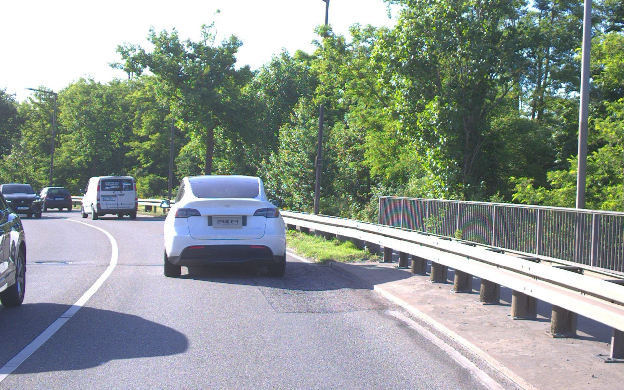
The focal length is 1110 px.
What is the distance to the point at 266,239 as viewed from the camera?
54.2ft

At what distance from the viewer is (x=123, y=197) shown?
47.2m

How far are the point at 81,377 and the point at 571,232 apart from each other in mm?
11389

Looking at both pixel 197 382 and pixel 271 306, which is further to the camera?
pixel 271 306

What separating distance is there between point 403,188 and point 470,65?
899 cm

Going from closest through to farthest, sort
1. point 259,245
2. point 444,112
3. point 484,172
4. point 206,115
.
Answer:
point 259,245, point 444,112, point 484,172, point 206,115

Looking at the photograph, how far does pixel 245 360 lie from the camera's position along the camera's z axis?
921 centimetres

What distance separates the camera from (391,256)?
67.1ft

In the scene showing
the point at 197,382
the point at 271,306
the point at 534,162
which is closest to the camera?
the point at 197,382

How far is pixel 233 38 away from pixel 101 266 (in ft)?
88.6

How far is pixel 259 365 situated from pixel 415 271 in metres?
8.46

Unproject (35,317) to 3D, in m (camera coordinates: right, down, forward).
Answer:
(-2.99, 1.37, 12.13)

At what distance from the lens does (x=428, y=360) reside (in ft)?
30.3

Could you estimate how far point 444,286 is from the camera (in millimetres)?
14830

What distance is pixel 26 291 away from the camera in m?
13.8

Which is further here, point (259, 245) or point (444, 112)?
point (444, 112)

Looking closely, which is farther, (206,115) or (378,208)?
(206,115)

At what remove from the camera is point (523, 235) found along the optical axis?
67.4 ft

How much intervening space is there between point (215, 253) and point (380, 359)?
23.9ft

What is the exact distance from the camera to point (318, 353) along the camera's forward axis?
9676 mm

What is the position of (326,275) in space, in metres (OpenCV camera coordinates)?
(0.26, 1.34, 17.73)

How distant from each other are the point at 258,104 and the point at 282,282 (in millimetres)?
30474

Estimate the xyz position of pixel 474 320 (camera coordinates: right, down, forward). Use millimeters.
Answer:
(1678, 1306, 11322)
